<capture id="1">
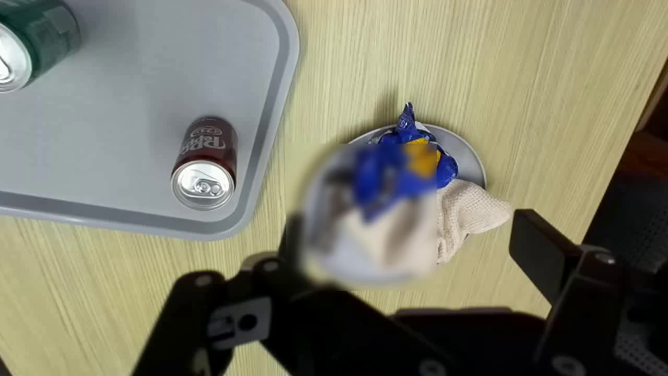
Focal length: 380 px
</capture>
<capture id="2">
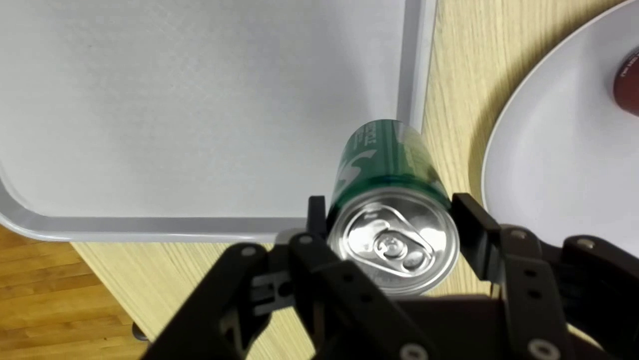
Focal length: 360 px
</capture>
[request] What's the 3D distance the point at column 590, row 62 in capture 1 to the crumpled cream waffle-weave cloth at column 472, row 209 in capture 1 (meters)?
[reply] Approximately 0.236 metres.
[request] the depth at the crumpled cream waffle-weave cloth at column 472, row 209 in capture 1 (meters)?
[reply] 0.502 metres.
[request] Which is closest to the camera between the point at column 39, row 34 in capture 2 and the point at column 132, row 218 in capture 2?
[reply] The point at column 39, row 34 in capture 2.
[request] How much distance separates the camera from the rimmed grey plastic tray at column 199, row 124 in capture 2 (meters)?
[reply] I'd estimate 0.318 metres.
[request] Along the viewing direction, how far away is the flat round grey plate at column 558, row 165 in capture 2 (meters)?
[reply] Estimated at 0.323 metres.
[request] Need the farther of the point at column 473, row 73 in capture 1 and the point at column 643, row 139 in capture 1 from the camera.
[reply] The point at column 643, row 139 in capture 1 lies farther out.
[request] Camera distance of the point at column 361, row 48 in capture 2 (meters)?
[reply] Around 0.283 metres.
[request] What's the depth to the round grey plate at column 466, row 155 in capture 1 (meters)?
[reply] Roughly 0.504 metres from the viewpoint.
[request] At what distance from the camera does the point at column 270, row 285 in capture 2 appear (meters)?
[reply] Roughly 0.116 metres from the viewpoint.
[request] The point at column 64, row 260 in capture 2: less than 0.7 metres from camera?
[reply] No.
